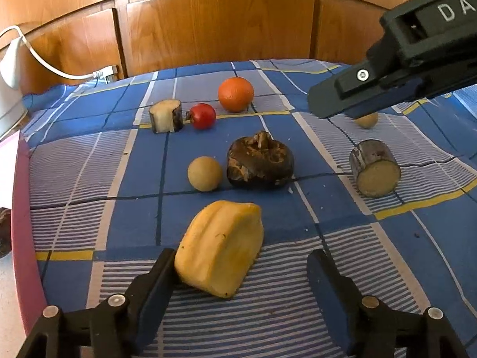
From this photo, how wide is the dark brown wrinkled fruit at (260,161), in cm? 4.4 centimetres
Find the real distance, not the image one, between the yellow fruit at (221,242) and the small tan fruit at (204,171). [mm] 62 millimetres
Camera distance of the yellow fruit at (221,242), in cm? 9.9 centimetres
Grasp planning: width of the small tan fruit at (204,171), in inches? 0.9 inches
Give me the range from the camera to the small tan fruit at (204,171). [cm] 15.0 centimetres
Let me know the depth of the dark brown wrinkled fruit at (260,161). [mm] 152 millimetres
